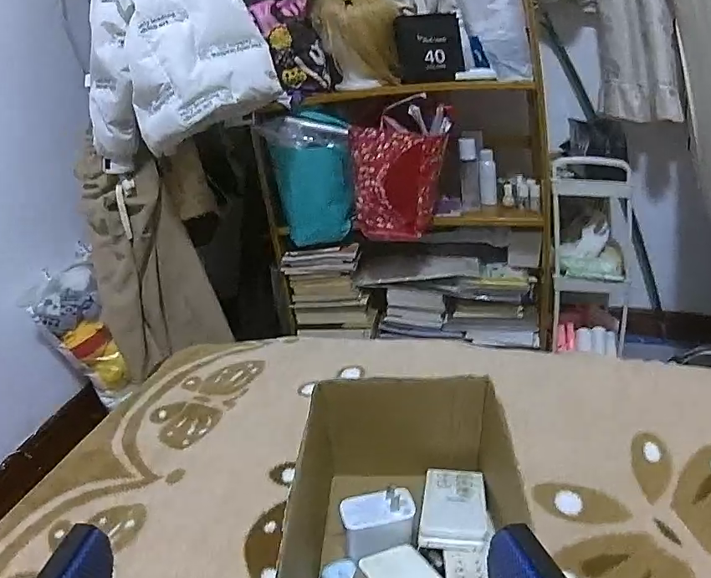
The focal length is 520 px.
the spot at (373, 163) depth (from camera): 1104 mm.
the spot at (132, 425)-the spot at (533, 274) closer to camera: The spot at (132, 425).
far object the spot at (390, 534) vs the spot at (257, 221): The spot at (257, 221).
estimated 3D distance, the spot at (257, 221) to the spot at (390, 534): 1135 mm.
lens-to-spot at (606, 85) distance: 1151 mm.
the spot at (508, 129) z-depth: 1280 mm.
Distance (the spot at (533, 274), the spot at (373, 163)): 519 mm.
